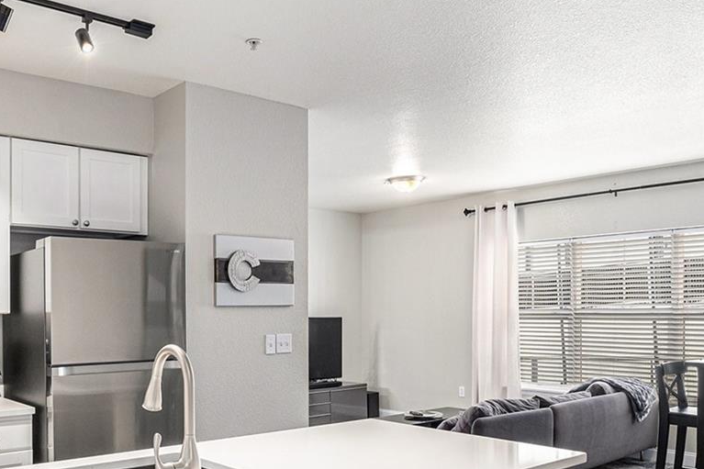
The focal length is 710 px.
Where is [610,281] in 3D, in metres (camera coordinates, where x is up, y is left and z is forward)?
(-0.46, -2.28, 7.04)

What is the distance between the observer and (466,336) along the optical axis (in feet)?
25.9

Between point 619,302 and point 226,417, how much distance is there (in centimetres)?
440

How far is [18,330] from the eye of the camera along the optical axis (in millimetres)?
3510

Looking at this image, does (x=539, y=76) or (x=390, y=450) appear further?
(x=539, y=76)

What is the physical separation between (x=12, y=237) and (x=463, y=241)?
207 inches

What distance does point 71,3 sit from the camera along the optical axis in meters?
2.81

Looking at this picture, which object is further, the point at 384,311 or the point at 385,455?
the point at 384,311

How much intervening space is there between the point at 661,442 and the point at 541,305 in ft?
9.06

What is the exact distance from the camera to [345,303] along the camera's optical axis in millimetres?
8751

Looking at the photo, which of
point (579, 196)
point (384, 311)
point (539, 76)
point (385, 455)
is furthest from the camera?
point (384, 311)

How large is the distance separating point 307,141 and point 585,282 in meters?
3.54

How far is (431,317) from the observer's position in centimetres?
824

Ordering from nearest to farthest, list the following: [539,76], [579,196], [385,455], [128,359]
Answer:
[385,455], [128,359], [539,76], [579,196]

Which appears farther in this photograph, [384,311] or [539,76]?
[384,311]

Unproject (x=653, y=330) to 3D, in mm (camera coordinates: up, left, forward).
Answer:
(-876, -2557, 6782)

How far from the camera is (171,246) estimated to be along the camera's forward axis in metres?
3.68

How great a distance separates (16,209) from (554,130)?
3573 mm

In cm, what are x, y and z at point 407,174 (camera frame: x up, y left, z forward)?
(50, -44, 656)

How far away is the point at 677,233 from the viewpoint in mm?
6635

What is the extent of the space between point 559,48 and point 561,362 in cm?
439

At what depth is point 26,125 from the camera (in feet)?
11.6

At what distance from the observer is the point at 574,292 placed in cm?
729
